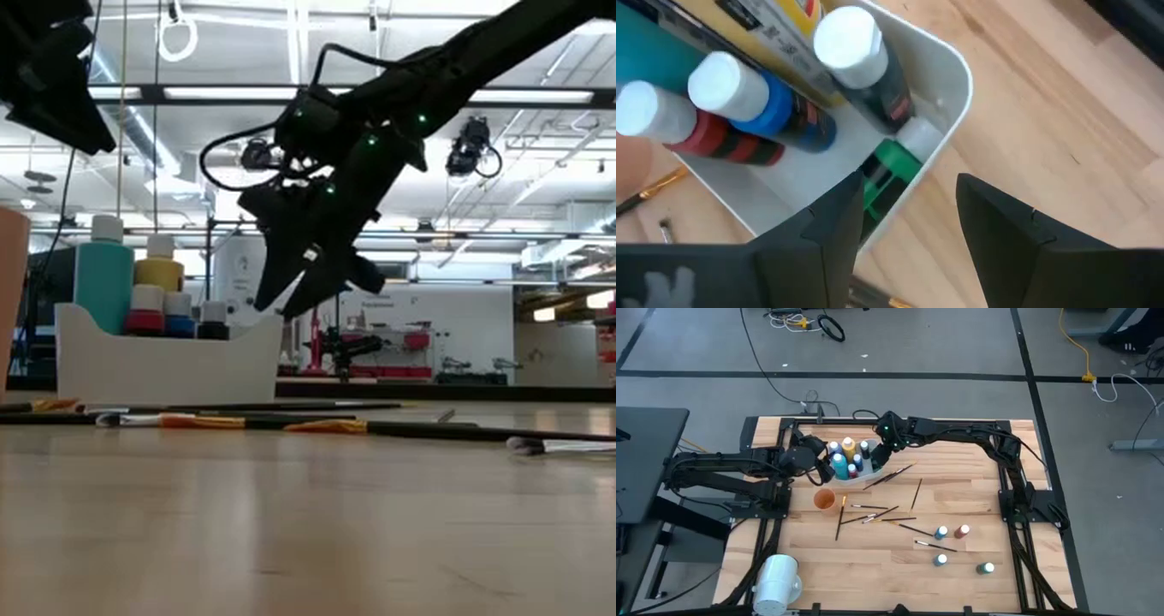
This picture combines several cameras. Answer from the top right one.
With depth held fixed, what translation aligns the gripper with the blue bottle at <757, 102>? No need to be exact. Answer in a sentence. Move 71 millimeters to the left and 34 millimeters up.
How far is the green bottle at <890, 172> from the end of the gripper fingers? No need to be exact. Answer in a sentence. I estimate 54 millimeters.
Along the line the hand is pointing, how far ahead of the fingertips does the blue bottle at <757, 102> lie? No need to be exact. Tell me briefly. Roughly 33 millimeters ahead of the tips.
